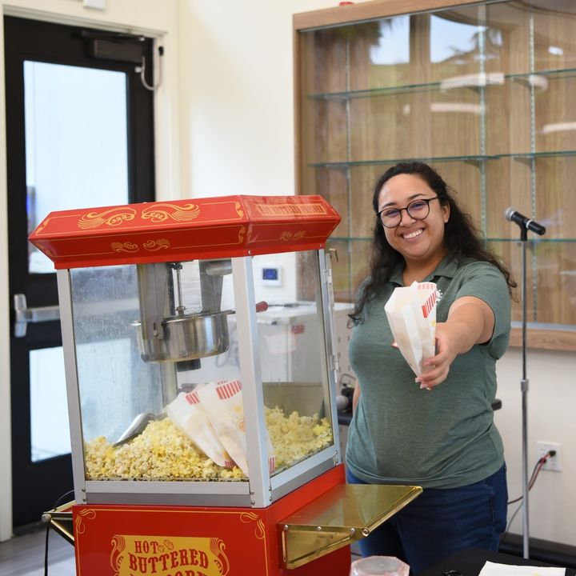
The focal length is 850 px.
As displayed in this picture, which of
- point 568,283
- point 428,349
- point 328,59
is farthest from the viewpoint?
point 328,59

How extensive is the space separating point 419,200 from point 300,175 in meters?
1.90

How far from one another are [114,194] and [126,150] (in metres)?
0.23

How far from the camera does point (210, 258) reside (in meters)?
1.45

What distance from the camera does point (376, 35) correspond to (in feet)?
11.9

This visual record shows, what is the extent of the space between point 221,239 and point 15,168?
107 inches

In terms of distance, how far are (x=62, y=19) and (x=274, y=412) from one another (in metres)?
2.99

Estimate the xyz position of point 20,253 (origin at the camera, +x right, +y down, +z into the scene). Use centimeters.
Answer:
(-122, -16, 387)

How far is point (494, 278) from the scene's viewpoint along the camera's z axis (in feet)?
5.84

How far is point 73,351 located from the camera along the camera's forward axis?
1.55 metres

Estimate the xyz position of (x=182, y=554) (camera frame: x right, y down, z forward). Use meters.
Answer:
(-0.18, 0.46, 1.47)

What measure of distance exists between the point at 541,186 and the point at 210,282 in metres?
2.13

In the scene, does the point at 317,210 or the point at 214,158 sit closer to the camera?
the point at 317,210

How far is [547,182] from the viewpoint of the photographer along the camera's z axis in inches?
128

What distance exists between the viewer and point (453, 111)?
347 cm

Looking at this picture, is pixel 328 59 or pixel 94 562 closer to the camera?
pixel 94 562

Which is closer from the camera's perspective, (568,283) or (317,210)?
(317,210)

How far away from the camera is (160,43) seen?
4316 mm

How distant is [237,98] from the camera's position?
4.12m

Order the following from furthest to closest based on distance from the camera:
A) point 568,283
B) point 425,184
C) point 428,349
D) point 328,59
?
point 328,59 → point 568,283 → point 425,184 → point 428,349

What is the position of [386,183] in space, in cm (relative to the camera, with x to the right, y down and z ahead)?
(22, -24, 194)

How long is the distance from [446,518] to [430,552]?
0.28 feet

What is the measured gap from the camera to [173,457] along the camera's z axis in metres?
1.51
